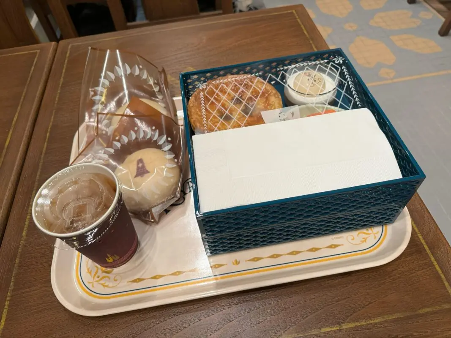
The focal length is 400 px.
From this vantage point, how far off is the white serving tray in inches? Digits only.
16.4
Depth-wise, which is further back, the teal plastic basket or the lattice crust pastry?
lattice crust pastry
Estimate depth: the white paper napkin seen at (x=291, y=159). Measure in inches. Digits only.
15.0
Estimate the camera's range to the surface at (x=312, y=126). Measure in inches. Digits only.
15.9
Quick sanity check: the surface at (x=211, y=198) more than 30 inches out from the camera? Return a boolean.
false
